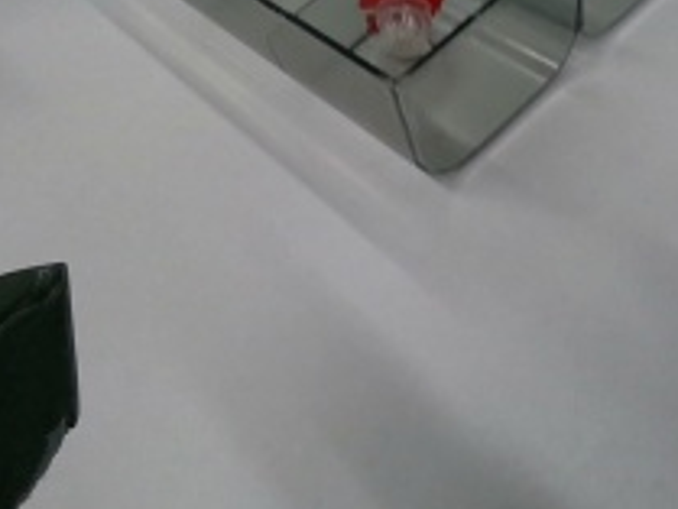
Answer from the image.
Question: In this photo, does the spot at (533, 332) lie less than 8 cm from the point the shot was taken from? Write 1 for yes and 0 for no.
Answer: 0

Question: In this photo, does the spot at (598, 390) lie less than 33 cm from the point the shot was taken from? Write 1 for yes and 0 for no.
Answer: 1

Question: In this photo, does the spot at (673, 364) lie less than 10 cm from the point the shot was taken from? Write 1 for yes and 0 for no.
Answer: 0

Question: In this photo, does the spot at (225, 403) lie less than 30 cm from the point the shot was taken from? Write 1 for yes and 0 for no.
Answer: 1

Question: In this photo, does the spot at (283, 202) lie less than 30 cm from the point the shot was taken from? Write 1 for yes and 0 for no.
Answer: 1

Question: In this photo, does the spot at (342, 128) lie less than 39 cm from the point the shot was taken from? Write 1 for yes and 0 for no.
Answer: 1

